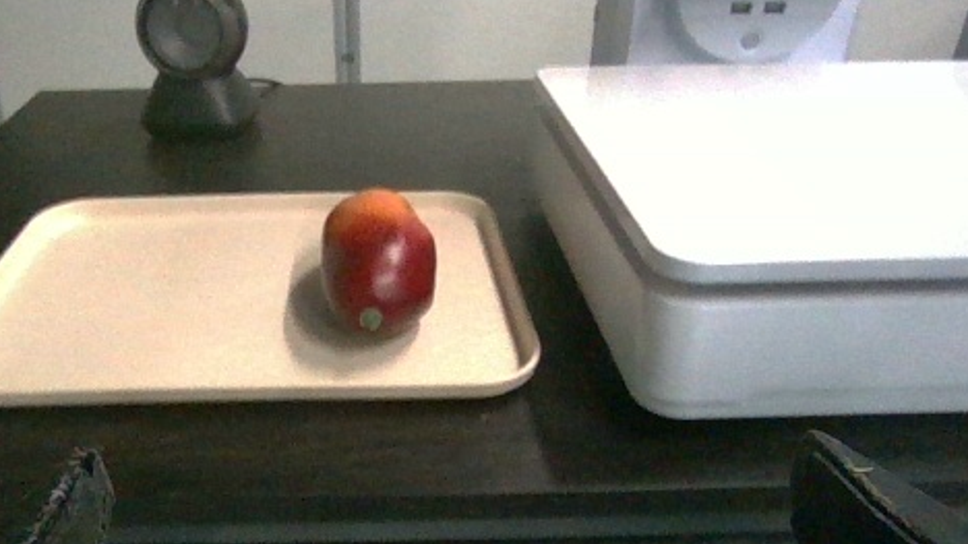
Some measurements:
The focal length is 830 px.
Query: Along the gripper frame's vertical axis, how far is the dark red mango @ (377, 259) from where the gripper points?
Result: Down: 120 millimeters
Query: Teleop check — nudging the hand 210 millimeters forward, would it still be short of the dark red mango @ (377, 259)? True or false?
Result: True
